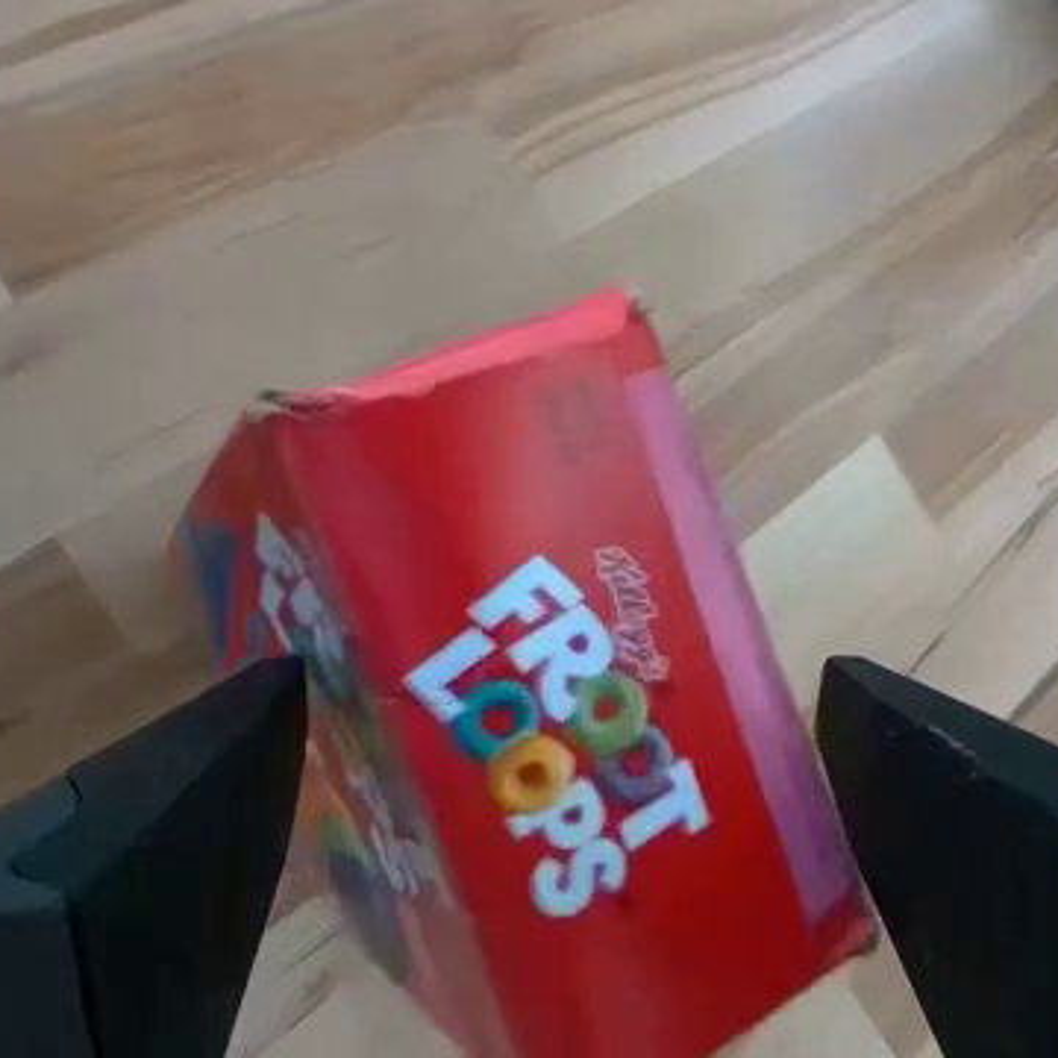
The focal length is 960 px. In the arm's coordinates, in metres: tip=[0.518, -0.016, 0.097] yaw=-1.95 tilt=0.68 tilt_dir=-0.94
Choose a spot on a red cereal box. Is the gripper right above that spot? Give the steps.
Red cereal box: pixel (542, 706)
Going straight down, the gripper lands at: (576, 702)
Error right in the picture ≈ -0.015 m
Error up in the picture ≈ -0.002 m
Picture right, in the arm's axes = (cos(yaw), sin(yaw)) = (cos(-1.95), sin(-1.95)) = (-0.370, -0.929)
Picture up, in the arm's axes = (-sin(yaw), cos(yaw)) = (0.929, -0.370)
Move = error right · picture right + error up · picture up = -0.015 · (-0.370, -0.929) + (-0.002) · (0.929, -0.370) = (0.004, 0.015) m
New position = tip + move = (0.518, -0.016) + (0.004, 0.015) = (0.522, -0.001) m
Length of the move = √(0.004² + 0.015²) = 0.016 m
Lined up (within 0.02 m)? 0.016 < 0.02, so yes
